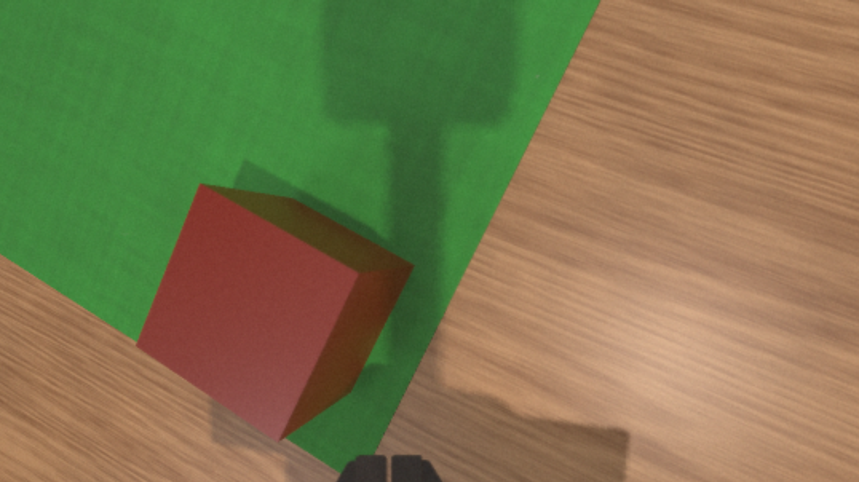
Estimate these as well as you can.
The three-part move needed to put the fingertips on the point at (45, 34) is 143 millimeters to the left, 88 millimeters up and 157 millimeters forward.
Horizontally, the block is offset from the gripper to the left.
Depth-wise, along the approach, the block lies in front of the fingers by 27 millimeters.
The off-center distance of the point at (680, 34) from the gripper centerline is 87 millimeters to the right.
